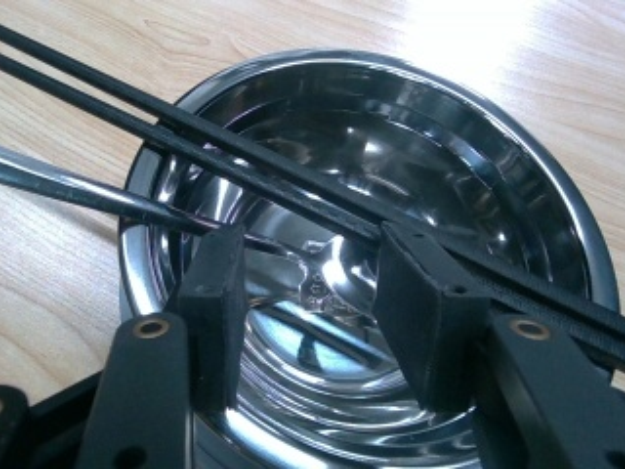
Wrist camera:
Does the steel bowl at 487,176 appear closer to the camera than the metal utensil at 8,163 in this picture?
Nope.
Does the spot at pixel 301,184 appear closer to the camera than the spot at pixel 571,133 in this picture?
Yep.
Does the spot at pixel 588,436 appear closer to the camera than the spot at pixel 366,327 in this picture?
Yep.
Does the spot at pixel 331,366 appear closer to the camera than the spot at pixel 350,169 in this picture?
Yep.
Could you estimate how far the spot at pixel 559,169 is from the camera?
Approx. 14.2 cm.
